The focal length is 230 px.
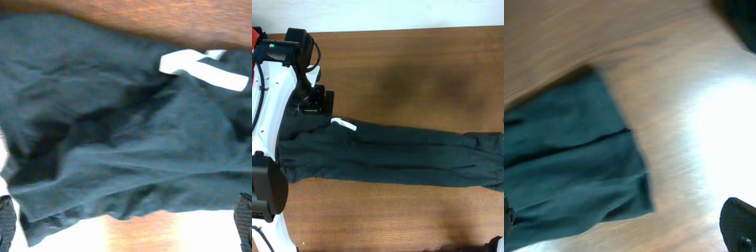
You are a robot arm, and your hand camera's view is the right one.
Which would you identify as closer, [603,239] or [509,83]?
[509,83]

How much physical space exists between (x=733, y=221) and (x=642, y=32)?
187 millimetres

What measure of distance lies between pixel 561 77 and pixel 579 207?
151 mm

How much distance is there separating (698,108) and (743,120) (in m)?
0.055

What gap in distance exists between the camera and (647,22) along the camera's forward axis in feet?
0.718

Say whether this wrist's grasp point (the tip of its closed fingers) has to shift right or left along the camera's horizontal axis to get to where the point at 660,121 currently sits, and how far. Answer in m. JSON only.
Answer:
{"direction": "right", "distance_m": 0.039}

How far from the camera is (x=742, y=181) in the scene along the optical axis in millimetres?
287

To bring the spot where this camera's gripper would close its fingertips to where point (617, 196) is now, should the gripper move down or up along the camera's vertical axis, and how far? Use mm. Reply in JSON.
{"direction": "down", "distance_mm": 48}

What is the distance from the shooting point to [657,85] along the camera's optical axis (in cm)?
24.0

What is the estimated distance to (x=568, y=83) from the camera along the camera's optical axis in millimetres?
231

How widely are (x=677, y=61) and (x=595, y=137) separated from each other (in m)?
0.116

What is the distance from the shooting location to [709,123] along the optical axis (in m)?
0.258

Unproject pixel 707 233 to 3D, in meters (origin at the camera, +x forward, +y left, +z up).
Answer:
(0.311, -0.104, -0.144)

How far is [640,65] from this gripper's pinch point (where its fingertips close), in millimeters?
168

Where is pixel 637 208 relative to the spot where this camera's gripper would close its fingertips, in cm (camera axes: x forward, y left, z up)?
(17.3, -1.5, -6.3)

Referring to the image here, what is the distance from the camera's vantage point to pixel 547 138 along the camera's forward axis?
0.780 feet

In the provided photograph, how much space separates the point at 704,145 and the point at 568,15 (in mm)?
199

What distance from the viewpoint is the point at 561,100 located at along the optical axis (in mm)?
229

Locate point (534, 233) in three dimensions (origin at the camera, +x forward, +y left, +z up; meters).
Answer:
(0.268, 0.116, -0.131)

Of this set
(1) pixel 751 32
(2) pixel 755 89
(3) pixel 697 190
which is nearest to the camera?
(1) pixel 751 32

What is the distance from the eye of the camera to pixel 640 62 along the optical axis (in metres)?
0.231

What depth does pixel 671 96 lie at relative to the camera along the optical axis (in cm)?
24.5

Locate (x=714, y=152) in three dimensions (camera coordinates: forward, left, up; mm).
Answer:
(271, -98, -31)

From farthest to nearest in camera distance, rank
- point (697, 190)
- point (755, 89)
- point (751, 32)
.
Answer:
point (697, 190), point (755, 89), point (751, 32)

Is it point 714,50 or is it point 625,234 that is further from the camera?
point 625,234

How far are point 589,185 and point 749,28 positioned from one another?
0.724ft

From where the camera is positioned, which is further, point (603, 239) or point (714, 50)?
point (603, 239)
